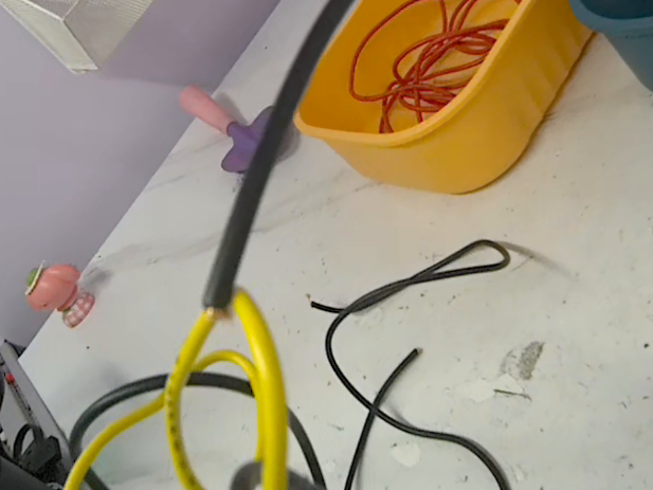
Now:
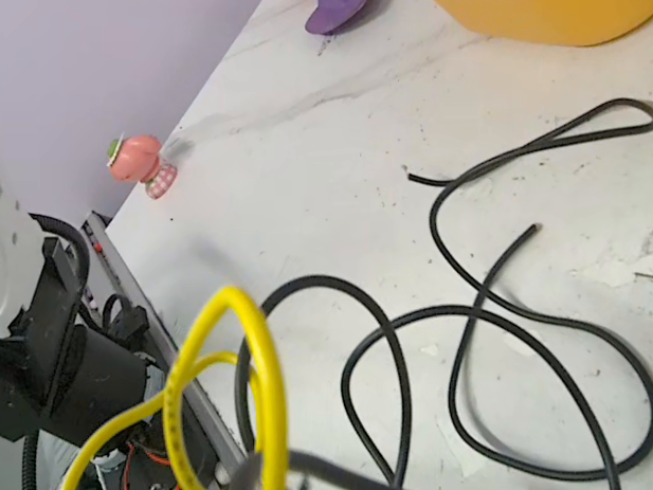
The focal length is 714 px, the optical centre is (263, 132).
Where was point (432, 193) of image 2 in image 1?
[328, 319]
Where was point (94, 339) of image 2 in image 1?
[7, 468]
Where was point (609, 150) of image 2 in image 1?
[474, 284]
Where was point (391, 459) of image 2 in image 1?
out of view
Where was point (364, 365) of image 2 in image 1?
hidden
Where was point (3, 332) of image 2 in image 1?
out of view
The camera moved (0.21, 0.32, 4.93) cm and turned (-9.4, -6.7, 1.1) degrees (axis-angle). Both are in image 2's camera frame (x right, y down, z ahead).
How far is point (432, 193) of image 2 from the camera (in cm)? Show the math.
In image 1: (328, 319)
Lens distortion: small, but non-square pixels can throw off triangulation
Depth by eye ≈ 38.2 cm
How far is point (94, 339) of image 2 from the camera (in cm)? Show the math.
In image 1: (7, 468)
Lens distortion: small, but non-square pixels can throw off triangulation
Depth by eye ≈ 42.9 cm
